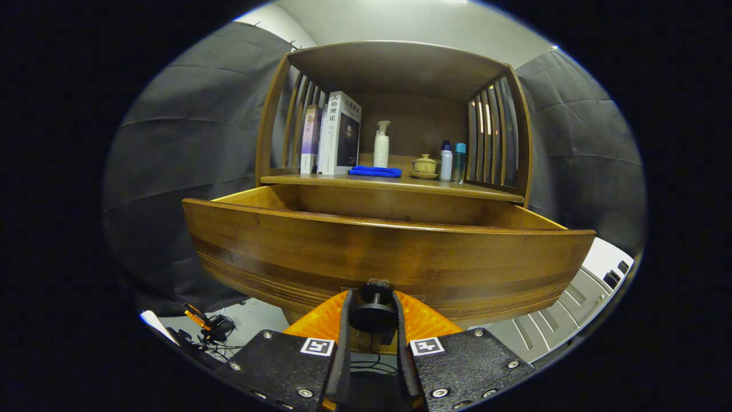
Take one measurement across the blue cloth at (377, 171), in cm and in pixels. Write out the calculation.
Real span: about 13.8 cm
Edges: (351, 169), (401, 173)
Apparent span = sqrt((401 - 351)^2 + (173 - 169)^2) = 50 px
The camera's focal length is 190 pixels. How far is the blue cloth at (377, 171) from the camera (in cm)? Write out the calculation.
Depth = focal length * real span / apparent span = 190 * 13.8 / 50 = 52.4 cm
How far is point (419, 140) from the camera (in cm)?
59.9
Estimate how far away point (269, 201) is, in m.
0.327
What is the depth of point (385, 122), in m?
0.505
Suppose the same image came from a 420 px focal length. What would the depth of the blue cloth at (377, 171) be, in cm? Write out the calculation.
Depth = focal length * real span / apparent span = 420 * 13.8 / 50 = 115.9 cm
